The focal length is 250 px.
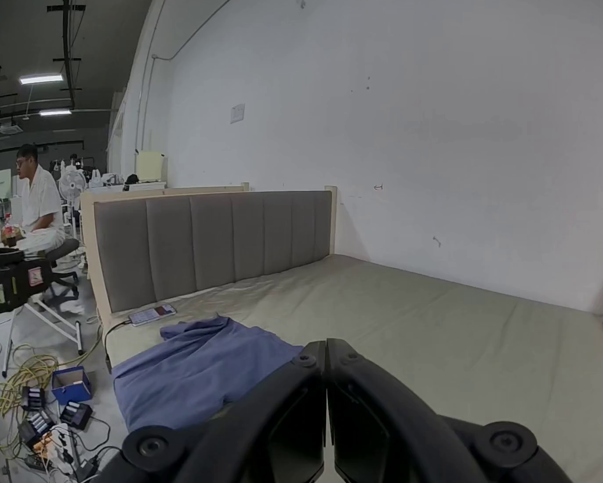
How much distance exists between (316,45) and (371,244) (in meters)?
1.336

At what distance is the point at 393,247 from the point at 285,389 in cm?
121.7

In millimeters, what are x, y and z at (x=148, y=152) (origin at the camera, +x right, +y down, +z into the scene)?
(-2422, -1339, 3312)

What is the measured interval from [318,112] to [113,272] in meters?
1.343

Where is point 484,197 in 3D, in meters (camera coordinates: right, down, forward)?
(0.757, -0.183, 0.843)

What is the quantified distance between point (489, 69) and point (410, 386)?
1.217 meters

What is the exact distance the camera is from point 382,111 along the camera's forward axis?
1.107 meters

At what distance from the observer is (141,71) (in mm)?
3188

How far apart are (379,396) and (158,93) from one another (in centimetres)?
500.1

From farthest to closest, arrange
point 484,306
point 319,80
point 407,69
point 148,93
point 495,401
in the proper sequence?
1. point 148,93
2. point 319,80
3. point 407,69
4. point 484,306
5. point 495,401

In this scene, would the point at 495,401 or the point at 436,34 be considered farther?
the point at 436,34

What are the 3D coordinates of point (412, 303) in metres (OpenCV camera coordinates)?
(0.384, 0.221, 0.798)

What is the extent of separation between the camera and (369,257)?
1301mm

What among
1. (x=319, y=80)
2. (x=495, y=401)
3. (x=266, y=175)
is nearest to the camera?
(x=495, y=401)

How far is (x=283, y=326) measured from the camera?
675mm

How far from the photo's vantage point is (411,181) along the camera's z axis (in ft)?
3.530

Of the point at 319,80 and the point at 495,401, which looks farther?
the point at 319,80

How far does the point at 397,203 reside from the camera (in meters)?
1.142

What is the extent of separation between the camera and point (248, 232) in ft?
3.268

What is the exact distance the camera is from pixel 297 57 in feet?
4.731

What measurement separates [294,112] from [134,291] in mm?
1404

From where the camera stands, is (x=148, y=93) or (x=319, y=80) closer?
(x=319, y=80)

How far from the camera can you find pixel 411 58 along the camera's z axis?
93.1 centimetres
